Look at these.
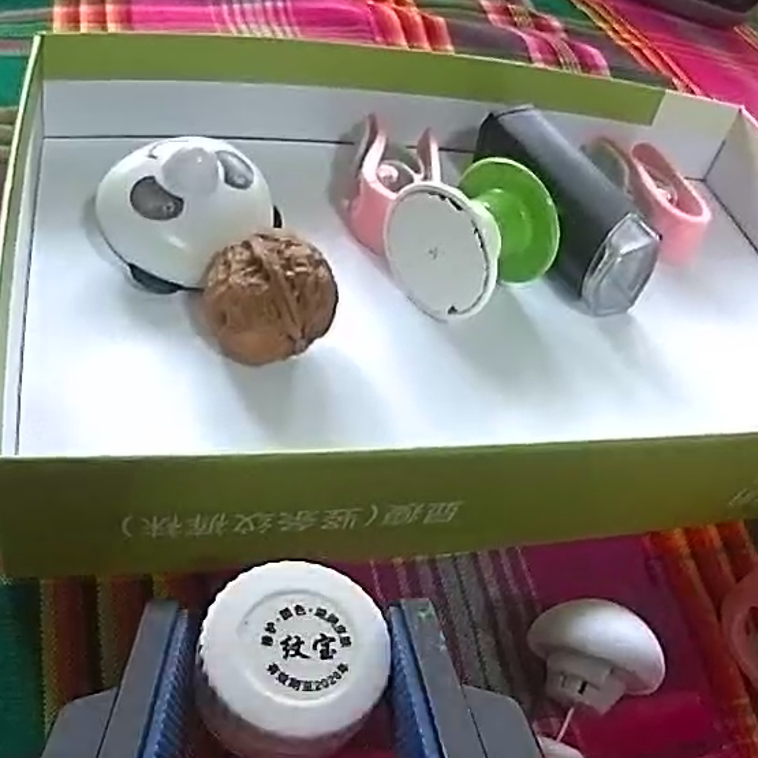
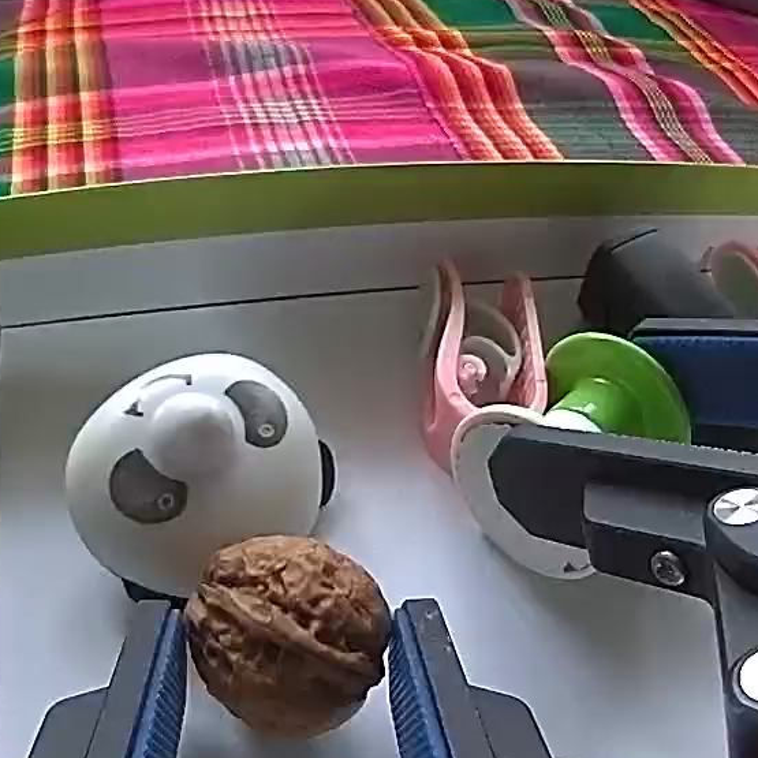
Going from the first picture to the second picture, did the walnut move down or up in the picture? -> down
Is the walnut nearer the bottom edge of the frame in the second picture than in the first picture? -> yes
